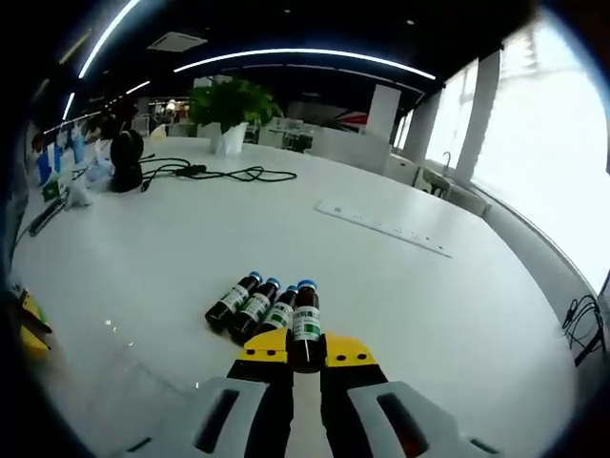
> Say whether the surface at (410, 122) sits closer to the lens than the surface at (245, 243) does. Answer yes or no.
No
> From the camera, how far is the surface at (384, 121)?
14.9 feet
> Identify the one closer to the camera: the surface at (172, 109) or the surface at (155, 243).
The surface at (155, 243)
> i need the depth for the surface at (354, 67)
11.9 feet
